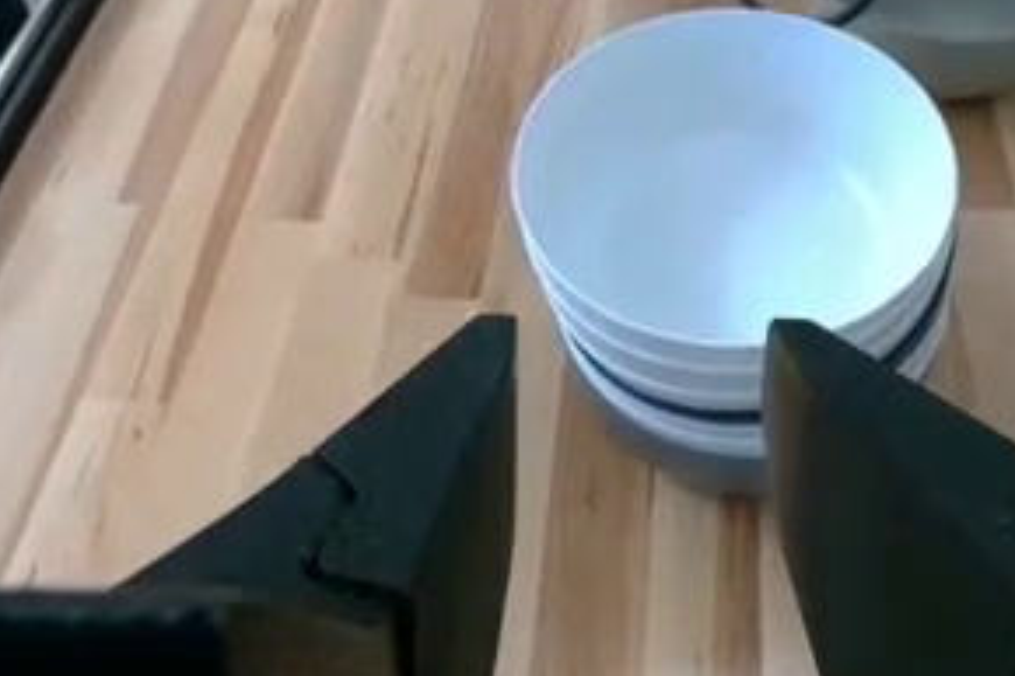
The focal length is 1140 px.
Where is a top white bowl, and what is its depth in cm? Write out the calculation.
Position in the image: (733, 166)
Endpoints: (523, 228), (946, 130)
Span in the image = √((946 - 523)² + (228 - 130)²) = 434 px
Actual span ≈ 15.2 cm
Depth = focal length · actual span / span in the image = 1140 · 15.2 / 434 = 39.9 cm
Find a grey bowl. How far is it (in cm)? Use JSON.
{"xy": [974, 15], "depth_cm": 59.6}
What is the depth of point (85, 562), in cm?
46.7
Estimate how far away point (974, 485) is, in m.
0.072
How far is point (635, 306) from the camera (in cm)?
40.5
